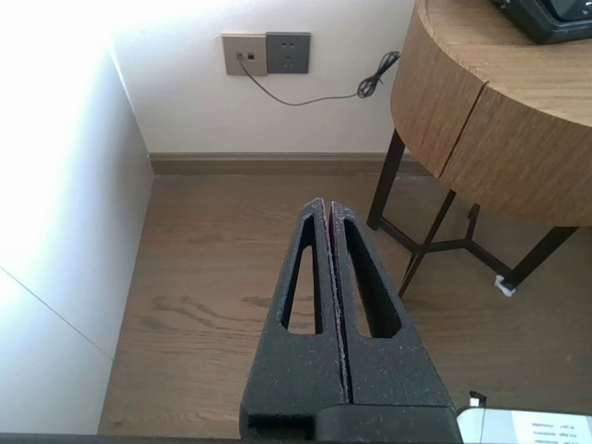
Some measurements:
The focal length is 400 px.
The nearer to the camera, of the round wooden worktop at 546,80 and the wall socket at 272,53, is the round wooden worktop.
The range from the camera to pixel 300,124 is 98.7 cm.
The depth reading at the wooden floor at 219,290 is 90.4 cm.
